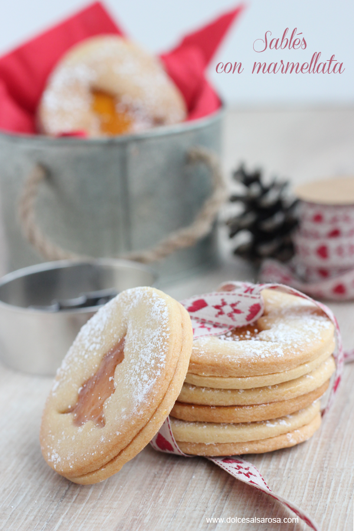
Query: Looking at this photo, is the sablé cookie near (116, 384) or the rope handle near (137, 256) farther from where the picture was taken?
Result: The rope handle
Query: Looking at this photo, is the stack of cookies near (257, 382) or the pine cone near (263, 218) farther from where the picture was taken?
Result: The pine cone
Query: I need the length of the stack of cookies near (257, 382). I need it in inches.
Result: 2.9 in
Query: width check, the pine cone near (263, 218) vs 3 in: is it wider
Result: No
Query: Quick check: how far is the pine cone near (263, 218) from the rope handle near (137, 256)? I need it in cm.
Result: 8.2 cm
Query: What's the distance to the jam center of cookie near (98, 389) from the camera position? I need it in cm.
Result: 32.7 cm
